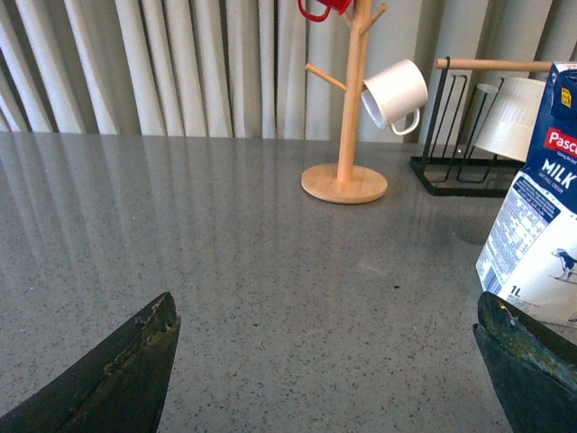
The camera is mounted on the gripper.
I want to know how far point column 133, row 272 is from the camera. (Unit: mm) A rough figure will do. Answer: 359 millimeters.
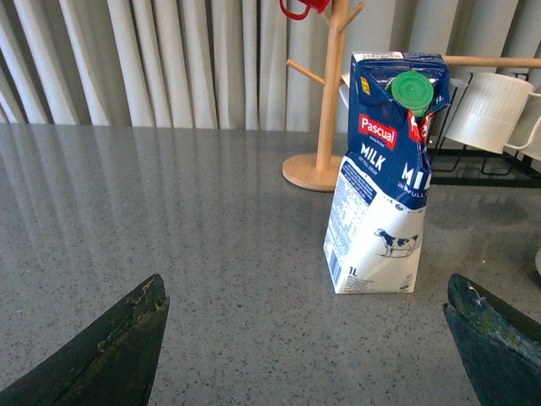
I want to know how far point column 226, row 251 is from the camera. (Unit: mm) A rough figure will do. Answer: 368 millimeters.
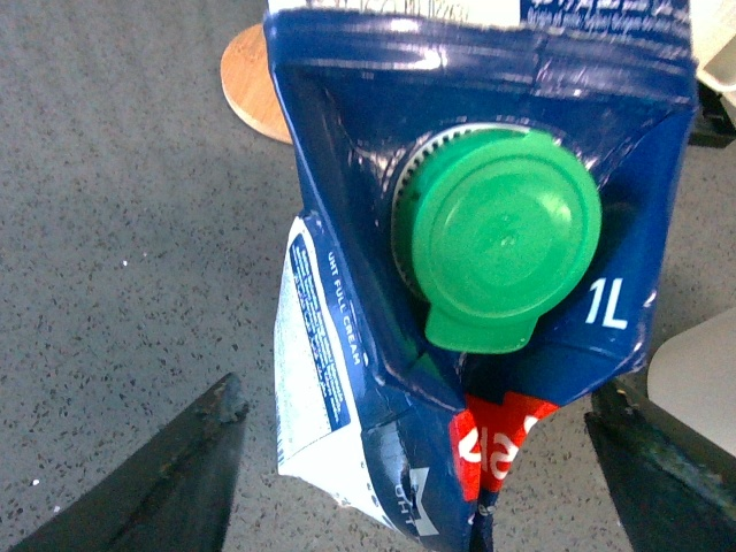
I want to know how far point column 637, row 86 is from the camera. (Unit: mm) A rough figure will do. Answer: 70 millimeters.
